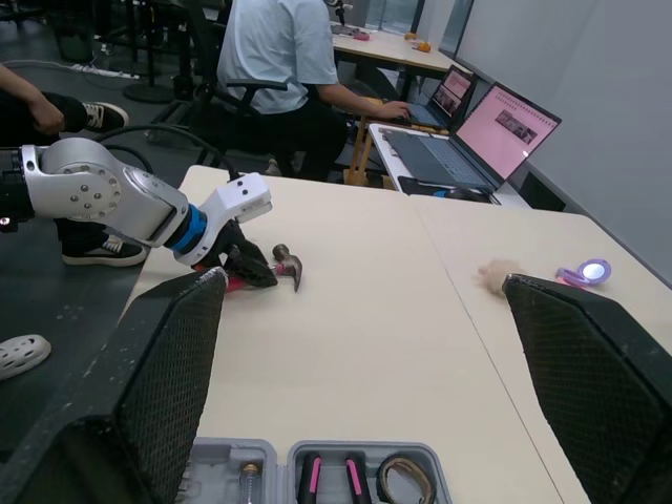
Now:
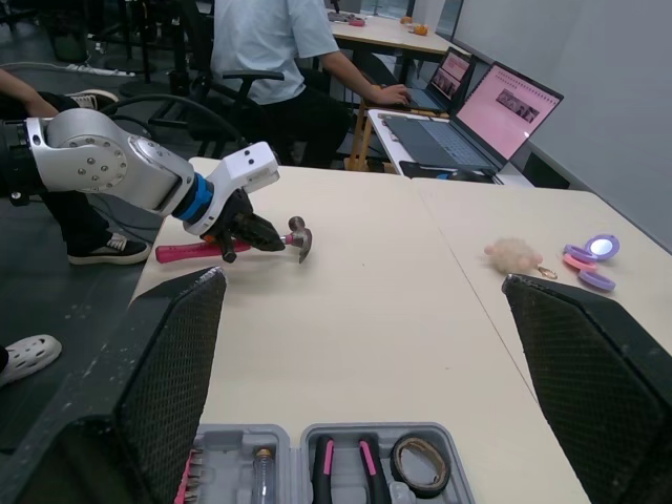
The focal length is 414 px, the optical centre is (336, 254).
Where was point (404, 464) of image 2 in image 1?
[390, 484]
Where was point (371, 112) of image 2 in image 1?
[372, 126]
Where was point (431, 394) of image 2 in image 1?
[419, 414]
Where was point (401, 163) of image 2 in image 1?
[400, 178]
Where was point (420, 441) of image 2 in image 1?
[407, 461]
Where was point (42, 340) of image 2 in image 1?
[32, 340]
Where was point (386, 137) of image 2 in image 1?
[386, 151]
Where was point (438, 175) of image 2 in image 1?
[435, 193]
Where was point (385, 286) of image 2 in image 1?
[379, 302]
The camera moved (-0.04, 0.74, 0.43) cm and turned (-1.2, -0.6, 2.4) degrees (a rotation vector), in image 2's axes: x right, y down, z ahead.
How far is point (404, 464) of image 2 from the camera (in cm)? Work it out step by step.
Match in image 1: (390, 484)
Lens distortion: small
Corrected for the turn = (390, 484) rotated by (1.2, 0.6, -2.4) degrees = (403, 471)
Parallax in y = 471 - 464 = 7 px, too small to triangulate
Depth by eye ~ 30.8 cm
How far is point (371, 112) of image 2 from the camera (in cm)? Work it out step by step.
Match in image 1: (372, 126)
Lens distortion: small
Corrected for the turn = (372, 126) rotated by (1.2, 0.6, -2.4) degrees = (371, 115)
Parallax in y = 115 - 112 = 3 px, too small to triangulate
Depth by eye ~ 132.3 cm
